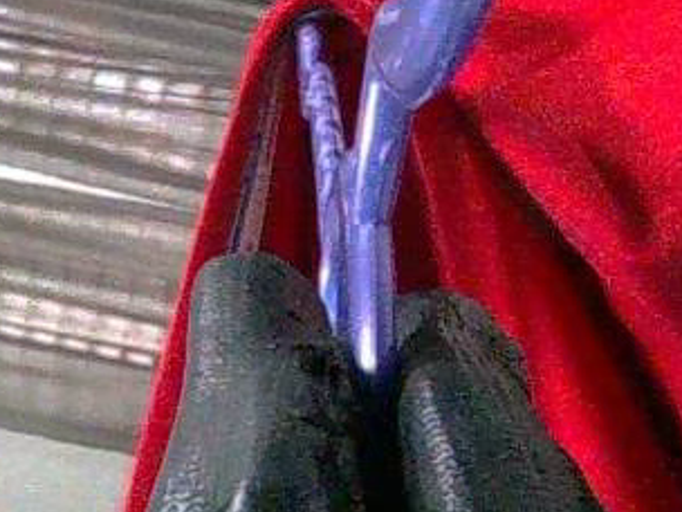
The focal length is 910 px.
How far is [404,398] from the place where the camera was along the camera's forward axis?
0.076m

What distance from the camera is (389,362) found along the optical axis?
0.082m

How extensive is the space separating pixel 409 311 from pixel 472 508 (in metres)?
0.026

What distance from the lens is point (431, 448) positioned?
6.9 centimetres

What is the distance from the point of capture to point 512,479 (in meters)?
0.066

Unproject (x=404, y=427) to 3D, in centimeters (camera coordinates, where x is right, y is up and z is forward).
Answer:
(0.5, -1.4, 7.3)

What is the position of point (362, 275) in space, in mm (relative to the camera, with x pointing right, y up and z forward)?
(2, -2, 87)

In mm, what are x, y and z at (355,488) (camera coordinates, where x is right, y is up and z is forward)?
(1, -17, 65)

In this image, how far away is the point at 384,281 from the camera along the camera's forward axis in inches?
3.42

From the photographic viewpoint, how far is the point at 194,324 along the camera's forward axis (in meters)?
0.084

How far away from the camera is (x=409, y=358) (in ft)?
0.261

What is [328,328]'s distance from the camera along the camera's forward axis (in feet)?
0.275

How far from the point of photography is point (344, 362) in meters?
0.081
